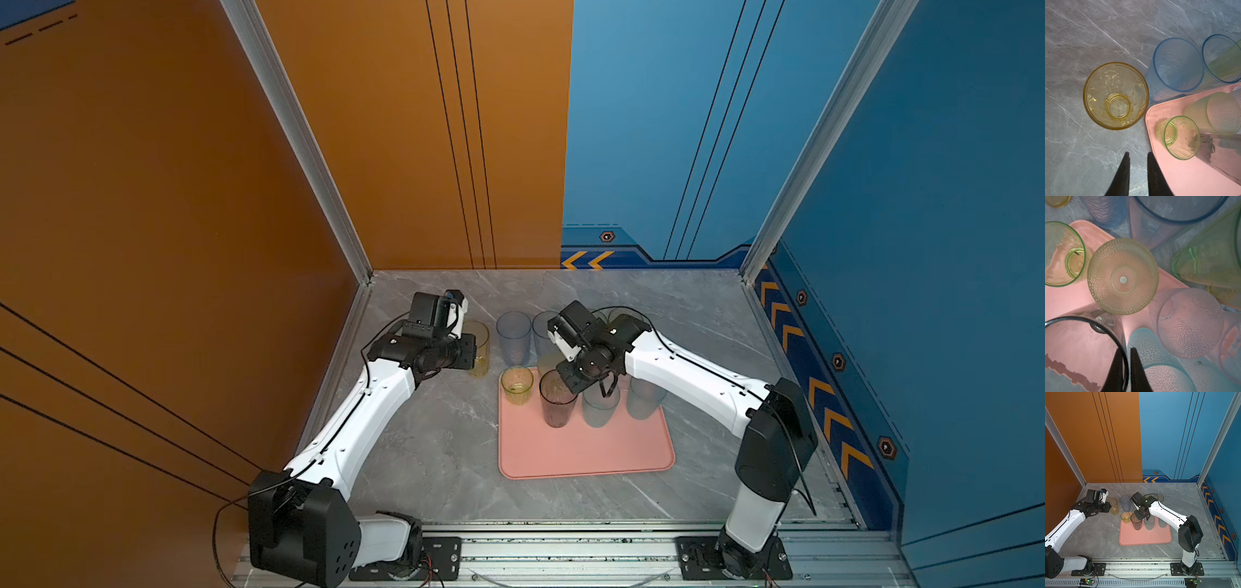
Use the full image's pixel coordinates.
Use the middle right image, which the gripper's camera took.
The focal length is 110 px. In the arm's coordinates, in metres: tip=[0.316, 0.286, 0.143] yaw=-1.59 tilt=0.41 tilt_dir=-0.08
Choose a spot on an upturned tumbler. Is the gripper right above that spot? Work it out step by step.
Upturned tumbler: at (1122, 276)
Going straight down, the gripper lands at: (1129, 354)
Error right in the picture ≈ -0.006 m
Error up in the picture ≈ 0.065 m
Picture right, in the arm's axes = (cos(yaw), sin(yaw)) = (cos(-1.59), sin(-1.59)) = (-0.019, -1.000)
Picture up, in the arm's axes = (-sin(yaw), cos(yaw)) = (1.000, -0.019)
Move = error right × picture right + error up × picture up = -0.006 × (-0.019, -1.000) + 0.065 × (1.000, -0.019) = (0.065, 0.005) m
Target = tip + move = (0.316, 0.286) + (0.065, 0.005) = (0.381, 0.291) m
Length of the move = √(0.065² + 0.005²) = 0.065 m
Lined up (within 0.02 m)? 0.065 ≥ 0.02, so no
